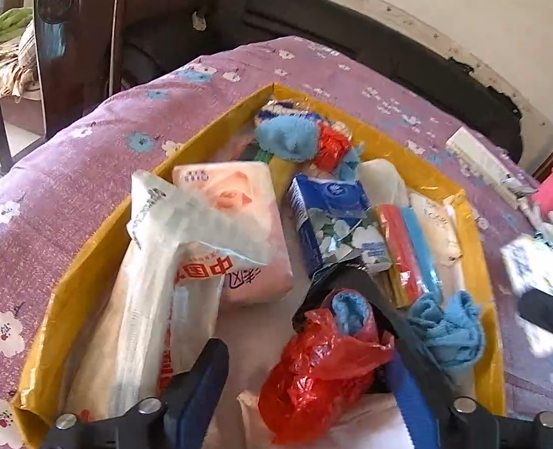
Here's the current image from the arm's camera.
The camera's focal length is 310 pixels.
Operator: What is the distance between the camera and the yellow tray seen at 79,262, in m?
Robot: The camera is 0.102 m from the yellow tray seen at 79,262.
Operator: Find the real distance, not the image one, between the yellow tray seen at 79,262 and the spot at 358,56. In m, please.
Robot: Around 1.554 m.
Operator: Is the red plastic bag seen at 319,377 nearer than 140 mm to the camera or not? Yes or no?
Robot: Yes.
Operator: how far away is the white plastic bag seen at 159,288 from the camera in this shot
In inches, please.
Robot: The white plastic bag seen at 159,288 sits about 3.6 in away.
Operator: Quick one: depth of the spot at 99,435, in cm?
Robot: 5.9 cm, roughly.
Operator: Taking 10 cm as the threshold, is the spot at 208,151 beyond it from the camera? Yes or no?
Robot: Yes.
